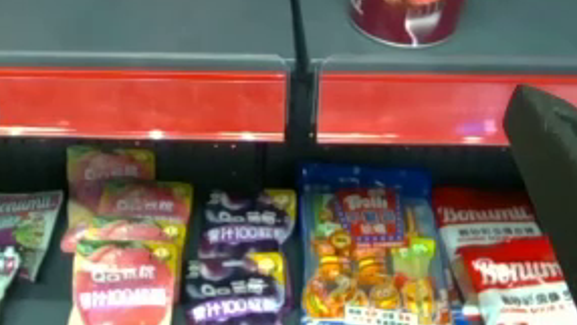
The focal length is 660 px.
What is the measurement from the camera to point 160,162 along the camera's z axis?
0.829 meters

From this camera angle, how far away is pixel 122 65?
368 millimetres

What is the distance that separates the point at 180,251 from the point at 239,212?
3.67 inches

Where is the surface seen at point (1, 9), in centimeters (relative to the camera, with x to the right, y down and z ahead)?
(-18.3, -9.8, 40.0)

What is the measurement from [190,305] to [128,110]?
0.383 m

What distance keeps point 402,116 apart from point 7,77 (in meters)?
0.227

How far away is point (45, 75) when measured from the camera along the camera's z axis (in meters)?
0.363

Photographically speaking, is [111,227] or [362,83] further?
[111,227]

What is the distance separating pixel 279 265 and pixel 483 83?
410 mm

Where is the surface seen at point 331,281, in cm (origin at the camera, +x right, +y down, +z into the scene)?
(4.3, 12.5, 72.2)

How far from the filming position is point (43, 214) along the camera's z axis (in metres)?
0.764

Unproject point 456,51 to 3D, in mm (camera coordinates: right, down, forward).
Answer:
(95, -64, 395)

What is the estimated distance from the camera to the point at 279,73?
1.241ft

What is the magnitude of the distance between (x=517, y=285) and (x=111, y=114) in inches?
20.83

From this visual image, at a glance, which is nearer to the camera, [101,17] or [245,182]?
[101,17]

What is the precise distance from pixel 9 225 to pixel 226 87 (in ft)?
1.600

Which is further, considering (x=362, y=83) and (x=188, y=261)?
(x=188, y=261)

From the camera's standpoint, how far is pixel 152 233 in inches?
29.00

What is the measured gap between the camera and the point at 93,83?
36.6 centimetres

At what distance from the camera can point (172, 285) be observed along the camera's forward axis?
0.698 metres

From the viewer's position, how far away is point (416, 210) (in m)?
0.800
